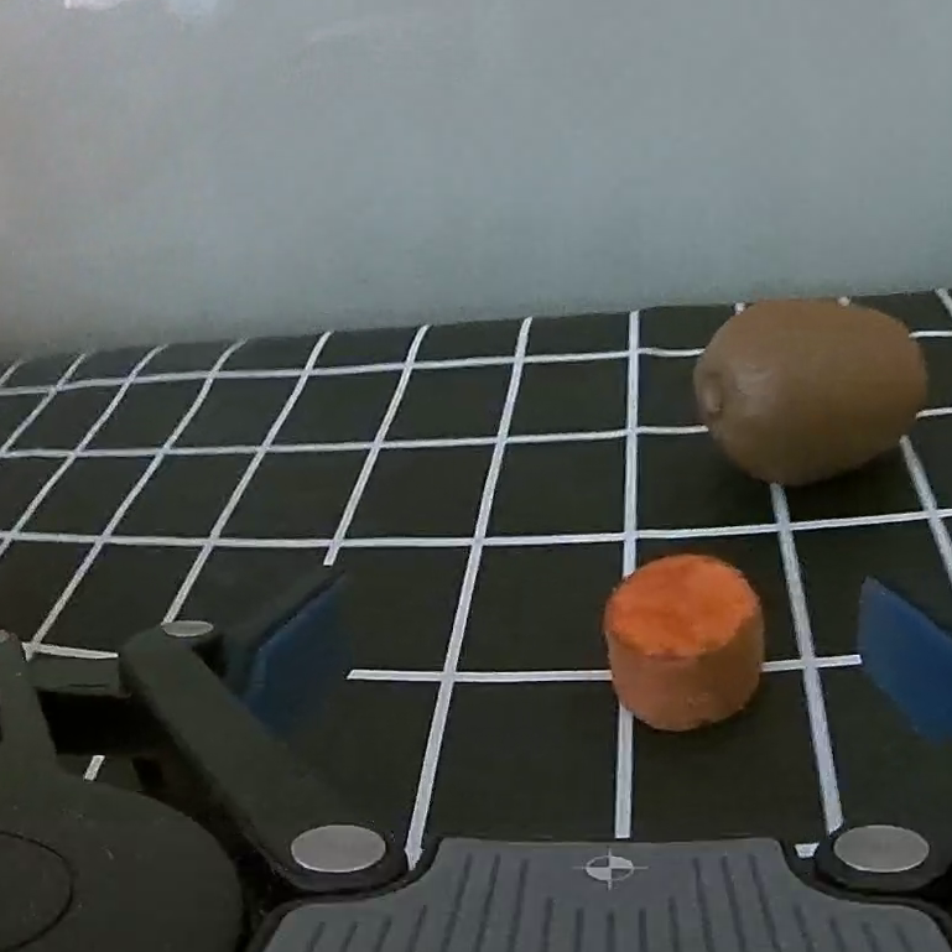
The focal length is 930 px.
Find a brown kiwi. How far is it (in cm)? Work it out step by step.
Pixel: (807, 389)
Edges: (695, 393), (926, 393)
Size in the image = 926 - 695 = 231 px
Physical size: about 6.0 cm
Depth = focal length * physical size / size in the image = 930 * 6.0 / 231 = 24.2 cm
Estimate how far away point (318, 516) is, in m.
0.24
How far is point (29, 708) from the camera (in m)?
0.07
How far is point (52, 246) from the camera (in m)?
0.37
